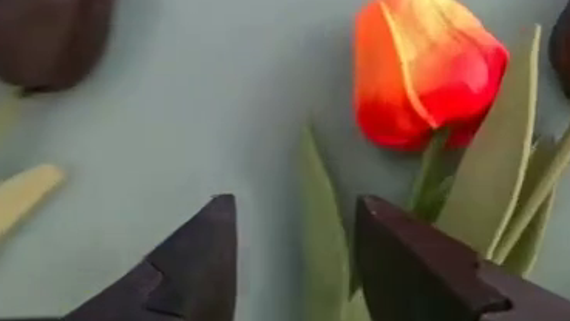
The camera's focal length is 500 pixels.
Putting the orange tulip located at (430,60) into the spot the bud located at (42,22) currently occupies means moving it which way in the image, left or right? left
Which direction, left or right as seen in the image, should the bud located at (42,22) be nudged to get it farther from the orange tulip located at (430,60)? left
